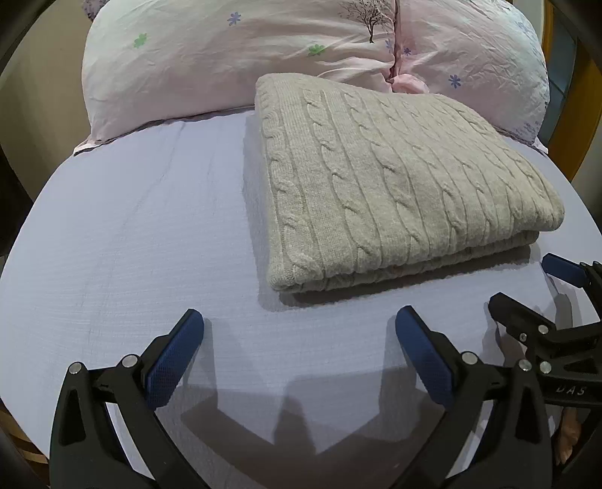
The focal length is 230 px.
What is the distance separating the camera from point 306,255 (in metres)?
0.102

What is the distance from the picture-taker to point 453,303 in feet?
0.406

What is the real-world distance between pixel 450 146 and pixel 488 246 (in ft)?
0.246

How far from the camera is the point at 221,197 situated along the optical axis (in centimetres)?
17.4

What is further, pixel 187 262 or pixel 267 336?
pixel 187 262

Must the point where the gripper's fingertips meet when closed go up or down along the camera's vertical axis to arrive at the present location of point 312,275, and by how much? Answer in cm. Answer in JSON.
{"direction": "up", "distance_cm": 2.2}

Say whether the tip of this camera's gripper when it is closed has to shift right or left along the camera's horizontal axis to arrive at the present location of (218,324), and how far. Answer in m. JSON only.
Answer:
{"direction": "left", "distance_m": 0.044}

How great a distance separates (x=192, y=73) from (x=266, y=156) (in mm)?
237

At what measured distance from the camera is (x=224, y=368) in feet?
0.341

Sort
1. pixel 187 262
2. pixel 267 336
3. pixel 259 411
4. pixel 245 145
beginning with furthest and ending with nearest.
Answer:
pixel 245 145
pixel 187 262
pixel 267 336
pixel 259 411

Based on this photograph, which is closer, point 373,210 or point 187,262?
point 373,210

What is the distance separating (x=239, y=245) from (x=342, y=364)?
9.5cm

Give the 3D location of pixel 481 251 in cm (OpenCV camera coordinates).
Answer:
(12.4, 0.3, 12.3)

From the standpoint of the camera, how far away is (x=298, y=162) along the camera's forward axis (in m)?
0.118

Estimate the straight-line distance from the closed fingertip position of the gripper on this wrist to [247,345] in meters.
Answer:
0.037

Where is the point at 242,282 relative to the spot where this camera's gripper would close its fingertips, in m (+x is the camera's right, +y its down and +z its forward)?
(-0.033, -0.014, 0.002)

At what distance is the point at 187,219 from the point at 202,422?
13.8 centimetres

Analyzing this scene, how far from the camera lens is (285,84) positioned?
0.518 feet

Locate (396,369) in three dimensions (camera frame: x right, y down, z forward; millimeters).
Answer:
(51, 65, 104)

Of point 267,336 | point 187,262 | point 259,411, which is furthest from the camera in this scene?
point 187,262

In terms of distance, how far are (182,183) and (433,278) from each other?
0.706 ft

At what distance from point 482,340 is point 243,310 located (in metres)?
0.153

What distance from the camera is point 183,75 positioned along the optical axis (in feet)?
0.717

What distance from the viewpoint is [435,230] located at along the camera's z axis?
0.105m

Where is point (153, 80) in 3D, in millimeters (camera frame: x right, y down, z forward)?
(-202, -230, 210)

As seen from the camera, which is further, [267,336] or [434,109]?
[434,109]

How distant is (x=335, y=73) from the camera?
257 mm
